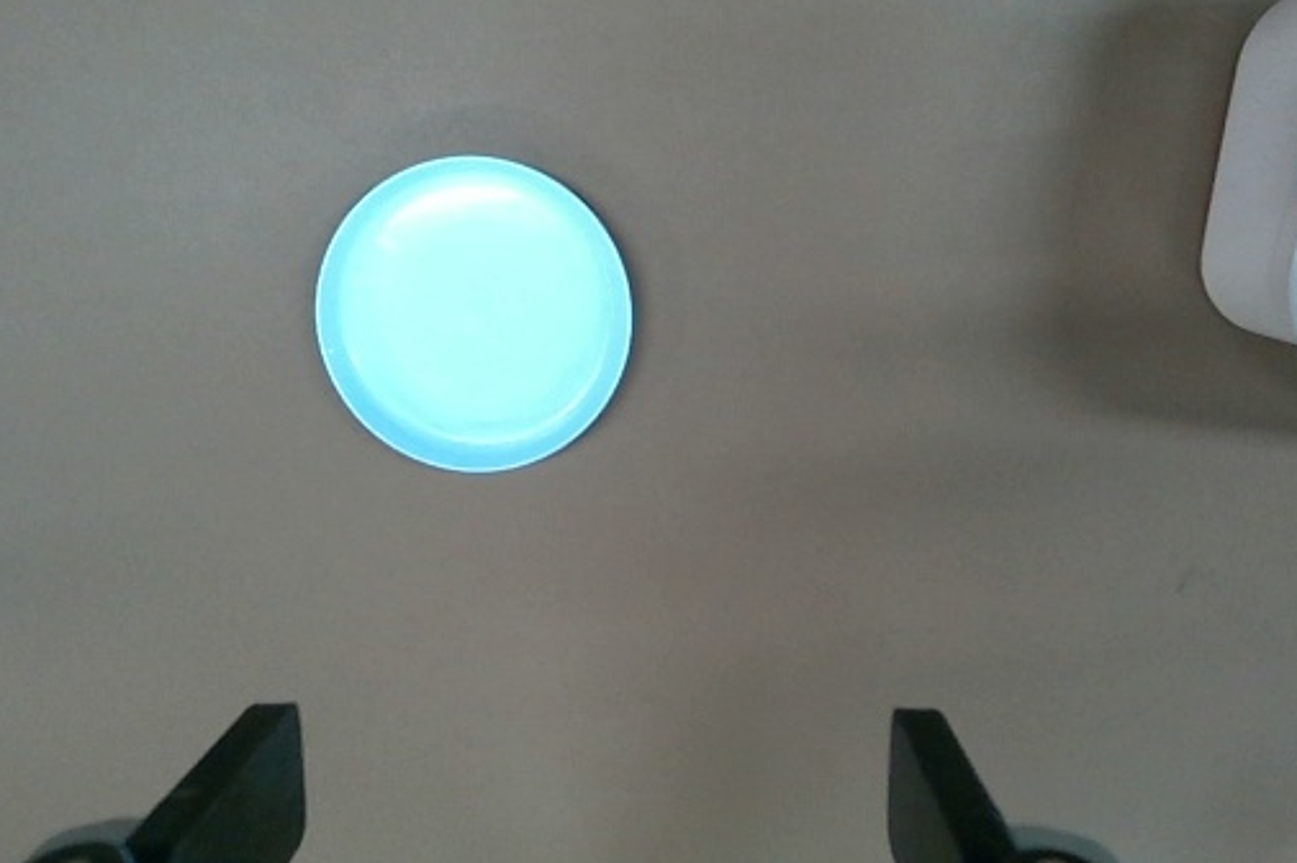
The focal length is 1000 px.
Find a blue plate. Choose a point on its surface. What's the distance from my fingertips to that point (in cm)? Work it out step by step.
Where the fingertips would meet: pixel (595, 765), depth ≈ 16.4 cm
Blue plate: pixel (476, 301), depth ≈ 59.6 cm
Forward = object depth - fingertip depth = 59.6 - 16.4 = 43.2 cm
Right of the fingertips ≈ -9.8 cm
Down from the fingertips ≈ -11.4 cm
Total distance = sqrt(forward^2 + right^2 + down^2) = sqrt(43.2^2 + (-9.8)^2 + (-11.4)^2) = 45.7 cm
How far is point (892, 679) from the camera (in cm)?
64.1
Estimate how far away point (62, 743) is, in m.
0.65
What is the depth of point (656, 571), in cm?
62.8
